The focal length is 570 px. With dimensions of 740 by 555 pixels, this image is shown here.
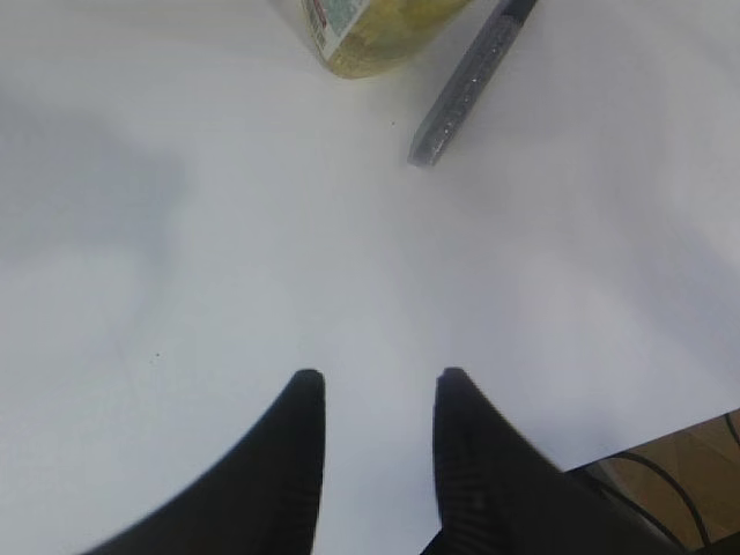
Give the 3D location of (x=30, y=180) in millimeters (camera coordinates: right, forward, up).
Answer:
(-161, 272, 37)

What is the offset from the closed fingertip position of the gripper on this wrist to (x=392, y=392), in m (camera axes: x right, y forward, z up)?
(0.010, 0.202, -0.044)

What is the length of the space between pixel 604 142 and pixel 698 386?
6.82 inches

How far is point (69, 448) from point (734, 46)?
0.45 metres

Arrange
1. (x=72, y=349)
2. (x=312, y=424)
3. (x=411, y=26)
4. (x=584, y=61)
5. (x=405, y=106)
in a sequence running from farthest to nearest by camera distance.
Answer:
(x=584, y=61), (x=405, y=106), (x=72, y=349), (x=411, y=26), (x=312, y=424)

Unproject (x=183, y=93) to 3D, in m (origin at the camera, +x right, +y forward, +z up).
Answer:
(-0.094, 0.287, 0.083)

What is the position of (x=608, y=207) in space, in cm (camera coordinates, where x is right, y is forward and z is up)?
(14.6, 35.2, 3.1)

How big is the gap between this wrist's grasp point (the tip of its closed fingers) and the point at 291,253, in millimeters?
192

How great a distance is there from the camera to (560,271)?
0.35 m

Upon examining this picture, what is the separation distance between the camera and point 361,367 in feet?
1.04

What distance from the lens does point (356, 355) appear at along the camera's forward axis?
12.45 inches

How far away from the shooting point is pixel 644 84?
13.95 inches

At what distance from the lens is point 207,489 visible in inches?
2.95

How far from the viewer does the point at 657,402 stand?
0.37 meters

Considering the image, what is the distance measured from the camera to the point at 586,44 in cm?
34.3

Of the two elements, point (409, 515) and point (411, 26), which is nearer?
point (411, 26)

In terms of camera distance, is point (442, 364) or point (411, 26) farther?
point (442, 364)

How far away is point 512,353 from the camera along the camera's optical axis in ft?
1.12

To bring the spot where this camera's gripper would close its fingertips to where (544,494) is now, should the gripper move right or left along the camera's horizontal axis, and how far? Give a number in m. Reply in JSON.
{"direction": "right", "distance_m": 0.020}

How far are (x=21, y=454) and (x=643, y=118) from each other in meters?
0.39

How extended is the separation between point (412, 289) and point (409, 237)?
30 mm

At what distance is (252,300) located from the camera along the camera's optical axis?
0.30m

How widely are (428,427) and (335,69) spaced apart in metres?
0.20

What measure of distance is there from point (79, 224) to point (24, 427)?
0.330 feet

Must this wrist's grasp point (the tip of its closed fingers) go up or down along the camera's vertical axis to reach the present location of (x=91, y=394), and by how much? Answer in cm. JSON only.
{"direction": "down", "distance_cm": 3.6}

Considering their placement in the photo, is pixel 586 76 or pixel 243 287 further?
pixel 586 76

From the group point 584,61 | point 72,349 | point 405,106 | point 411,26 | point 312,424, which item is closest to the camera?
point 312,424
